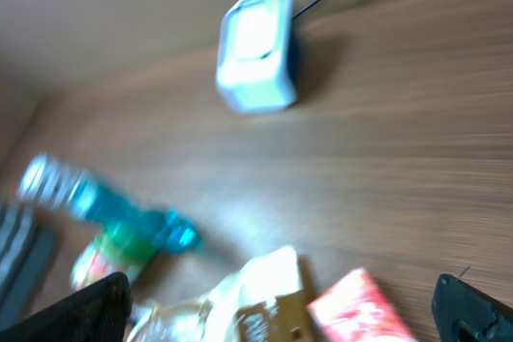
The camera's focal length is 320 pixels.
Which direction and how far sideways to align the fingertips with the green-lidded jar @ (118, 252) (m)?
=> left 0.183 m
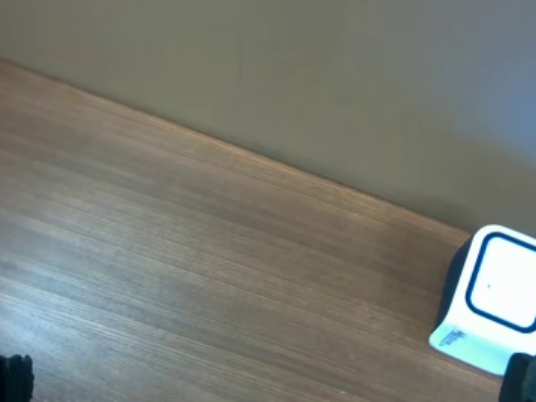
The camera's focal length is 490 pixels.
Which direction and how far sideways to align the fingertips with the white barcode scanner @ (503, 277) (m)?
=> right 0.235 m
